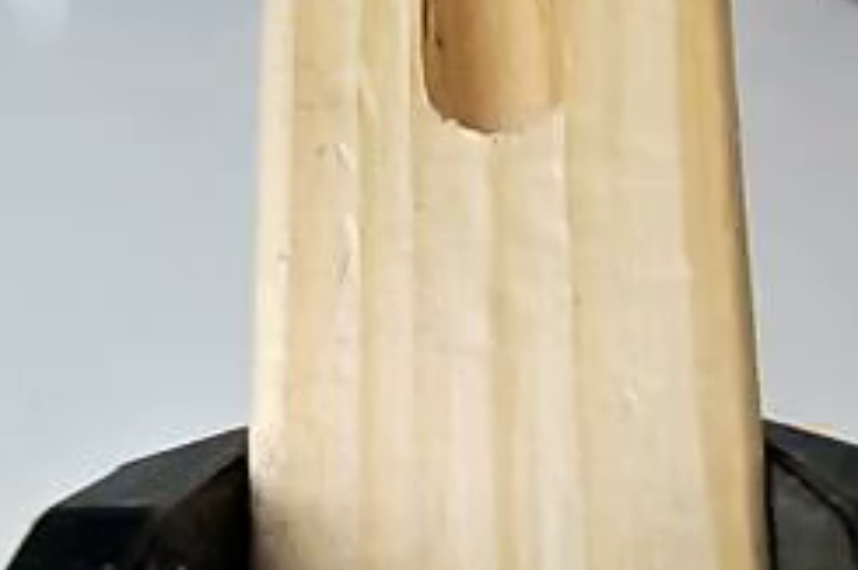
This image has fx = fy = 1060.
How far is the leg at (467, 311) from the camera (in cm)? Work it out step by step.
Physical size ≈ 4.0 cm
Edges: (257, 311), (747, 311)
Size in pixels = 747 - 257 = 490 px
Depth = focal length * physical size / size in pixels = 1060 * 4.0 / 490 = 8.7 cm
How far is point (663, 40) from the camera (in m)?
0.091
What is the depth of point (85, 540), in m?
0.070
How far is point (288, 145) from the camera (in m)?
0.091
